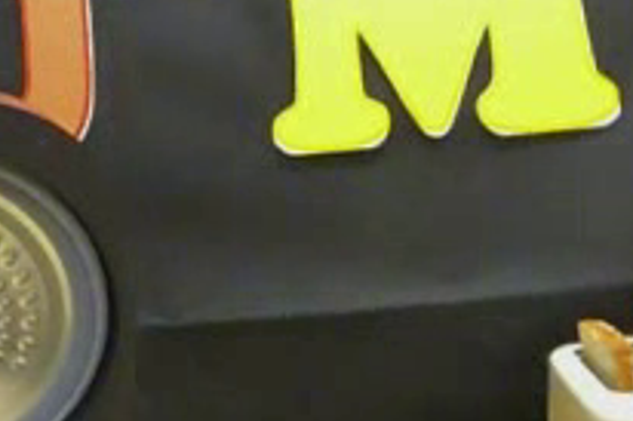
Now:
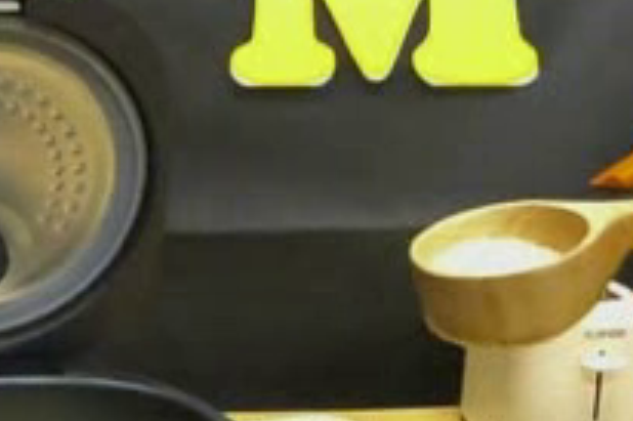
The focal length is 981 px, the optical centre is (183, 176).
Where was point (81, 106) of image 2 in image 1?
[17, 229]
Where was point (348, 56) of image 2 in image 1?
[404, 112]
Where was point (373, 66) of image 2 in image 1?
[432, 120]
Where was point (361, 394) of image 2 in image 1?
out of view
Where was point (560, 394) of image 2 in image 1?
out of view
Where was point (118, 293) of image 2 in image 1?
out of view
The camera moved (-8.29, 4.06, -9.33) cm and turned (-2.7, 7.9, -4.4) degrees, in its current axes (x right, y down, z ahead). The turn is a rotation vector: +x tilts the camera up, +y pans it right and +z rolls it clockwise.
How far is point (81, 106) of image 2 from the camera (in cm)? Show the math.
Match in image 1: (17, 229)
Lens distortion: too large to triangulate
Depth by eye ≈ 54.6 cm
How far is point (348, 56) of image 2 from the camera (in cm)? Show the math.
Match in image 1: (404, 112)
Lens distortion: too large to triangulate
Depth by eye ≈ 100.4 cm
